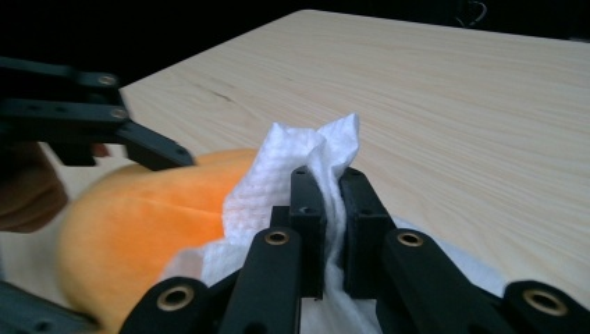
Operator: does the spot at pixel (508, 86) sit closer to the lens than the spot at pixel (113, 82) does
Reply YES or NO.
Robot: NO.
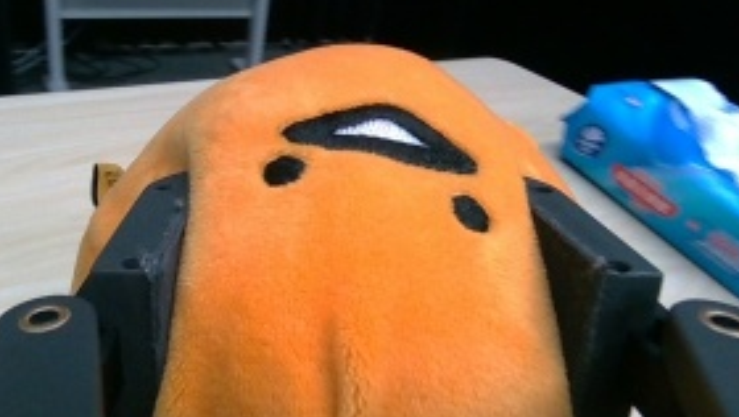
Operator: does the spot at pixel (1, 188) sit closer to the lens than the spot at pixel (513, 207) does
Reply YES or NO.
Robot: NO.
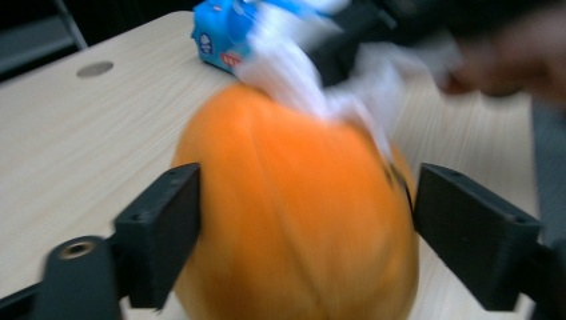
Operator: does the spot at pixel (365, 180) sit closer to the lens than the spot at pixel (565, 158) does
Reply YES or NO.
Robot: YES.
